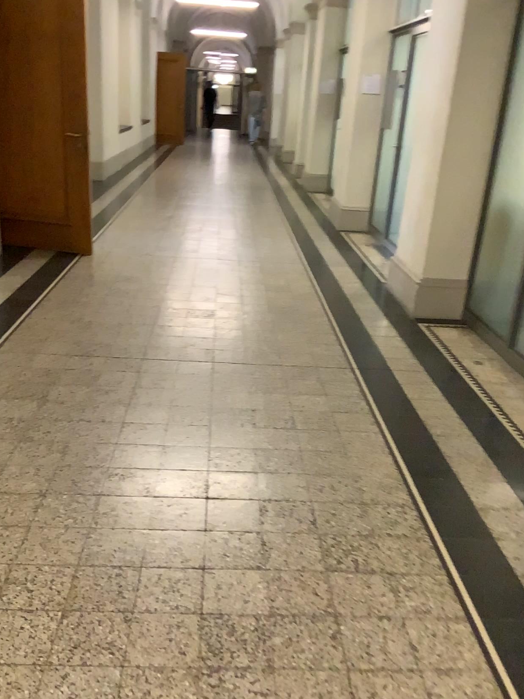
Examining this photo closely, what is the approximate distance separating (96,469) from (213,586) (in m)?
0.83

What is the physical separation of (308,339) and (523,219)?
1472mm

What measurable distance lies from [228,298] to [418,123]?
189 centimetres

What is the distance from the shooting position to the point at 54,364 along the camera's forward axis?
363 cm

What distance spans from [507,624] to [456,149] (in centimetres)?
343

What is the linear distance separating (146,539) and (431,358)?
242cm

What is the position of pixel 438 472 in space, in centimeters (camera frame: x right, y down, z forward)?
(74, 52, 283)

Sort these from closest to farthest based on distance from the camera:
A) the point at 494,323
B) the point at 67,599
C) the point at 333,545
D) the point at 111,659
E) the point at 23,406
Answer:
the point at 111,659 < the point at 67,599 < the point at 333,545 < the point at 23,406 < the point at 494,323

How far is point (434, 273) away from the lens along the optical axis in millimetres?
4884

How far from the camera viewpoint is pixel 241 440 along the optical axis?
2.98 meters

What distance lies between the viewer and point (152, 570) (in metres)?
2.13

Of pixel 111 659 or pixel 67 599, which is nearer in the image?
pixel 111 659

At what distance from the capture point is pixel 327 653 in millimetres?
1856

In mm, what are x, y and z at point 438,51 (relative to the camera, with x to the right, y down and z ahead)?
(1202, -2036, 4659)

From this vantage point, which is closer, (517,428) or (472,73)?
(517,428)

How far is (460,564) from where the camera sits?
226 centimetres

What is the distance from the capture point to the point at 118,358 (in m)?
3.78

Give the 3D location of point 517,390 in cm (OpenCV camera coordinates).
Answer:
(141, 23, 373)

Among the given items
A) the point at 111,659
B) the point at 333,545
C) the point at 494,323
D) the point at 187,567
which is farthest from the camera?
the point at 494,323

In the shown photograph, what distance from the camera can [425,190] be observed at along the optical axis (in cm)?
481

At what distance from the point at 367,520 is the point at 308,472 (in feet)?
1.23

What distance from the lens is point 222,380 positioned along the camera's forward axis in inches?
141
